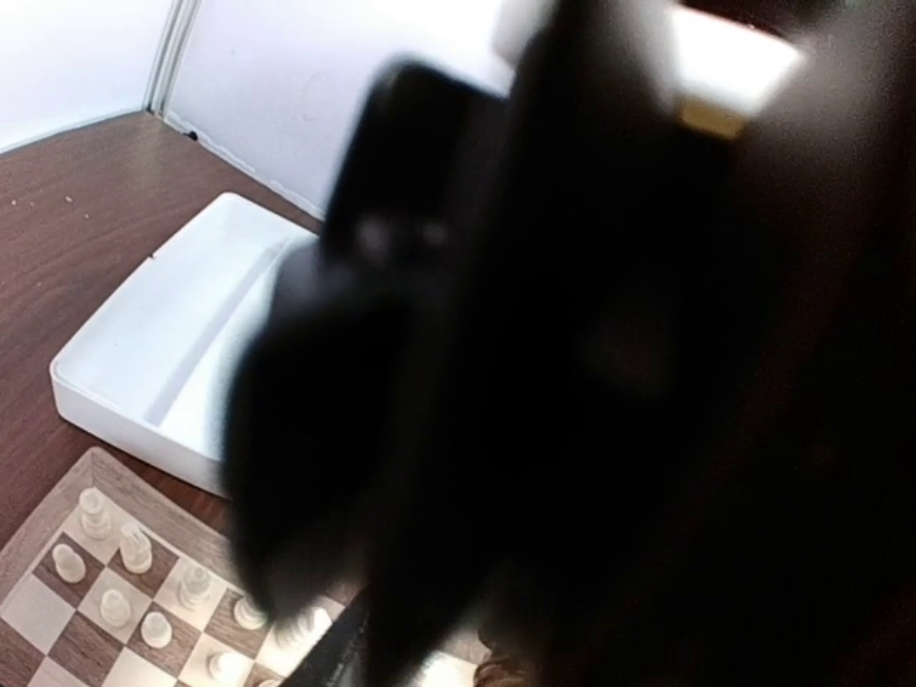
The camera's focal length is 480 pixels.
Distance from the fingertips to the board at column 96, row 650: 21 cm.
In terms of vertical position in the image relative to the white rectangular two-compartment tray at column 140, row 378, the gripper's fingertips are further down.
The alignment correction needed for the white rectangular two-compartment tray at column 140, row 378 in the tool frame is 23 cm to the left and 4 cm down.
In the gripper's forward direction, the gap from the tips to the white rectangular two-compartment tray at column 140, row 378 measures 19 cm.
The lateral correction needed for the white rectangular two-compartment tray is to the left.
